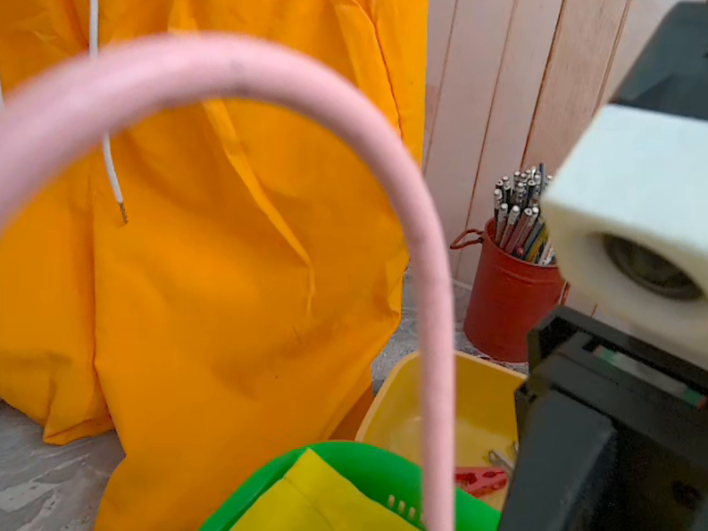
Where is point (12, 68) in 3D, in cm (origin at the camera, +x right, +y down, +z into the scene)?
(-22.6, -12.7, 44.4)

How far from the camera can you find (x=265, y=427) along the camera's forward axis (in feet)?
1.59

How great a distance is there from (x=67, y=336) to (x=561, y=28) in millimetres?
534

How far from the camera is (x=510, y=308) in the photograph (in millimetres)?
584

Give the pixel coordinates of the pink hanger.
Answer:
(200, 62)

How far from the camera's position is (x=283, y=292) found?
1.632 feet

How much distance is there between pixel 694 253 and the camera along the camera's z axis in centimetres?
7.7

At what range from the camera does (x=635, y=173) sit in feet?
0.28

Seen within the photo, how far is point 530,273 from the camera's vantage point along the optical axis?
0.56 metres

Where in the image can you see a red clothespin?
[483, 477]

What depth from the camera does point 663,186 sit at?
8.1 cm

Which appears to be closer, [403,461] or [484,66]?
[403,461]

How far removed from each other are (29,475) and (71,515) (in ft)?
0.15

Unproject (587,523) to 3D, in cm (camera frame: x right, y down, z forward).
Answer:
(5.3, 5.4, 13.2)

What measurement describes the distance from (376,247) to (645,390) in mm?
335

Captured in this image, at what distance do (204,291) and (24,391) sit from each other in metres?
0.13

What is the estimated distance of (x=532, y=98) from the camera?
658 millimetres

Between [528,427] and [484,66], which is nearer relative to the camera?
[528,427]
